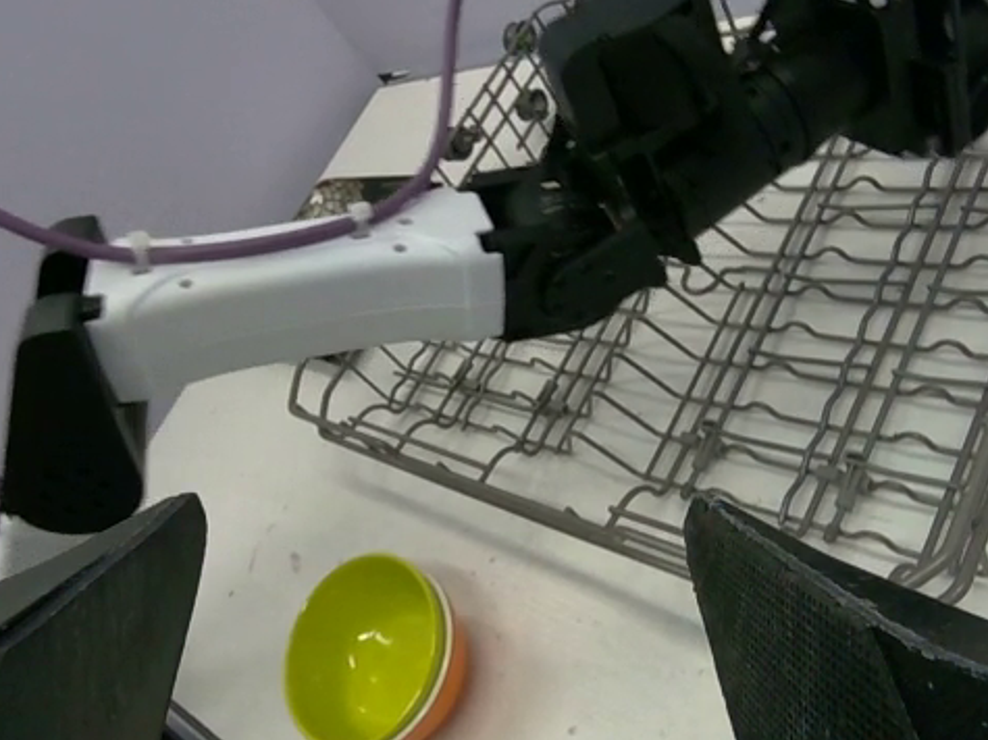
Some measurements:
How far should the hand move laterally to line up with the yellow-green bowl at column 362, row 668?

left 5.2 cm

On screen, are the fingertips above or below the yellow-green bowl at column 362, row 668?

above

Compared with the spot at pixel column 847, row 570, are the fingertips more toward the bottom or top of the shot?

top

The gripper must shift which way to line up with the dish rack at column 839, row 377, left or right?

right

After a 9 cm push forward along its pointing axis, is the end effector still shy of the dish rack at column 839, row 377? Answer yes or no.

yes

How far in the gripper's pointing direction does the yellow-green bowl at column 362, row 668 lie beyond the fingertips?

approximately 10.8 cm

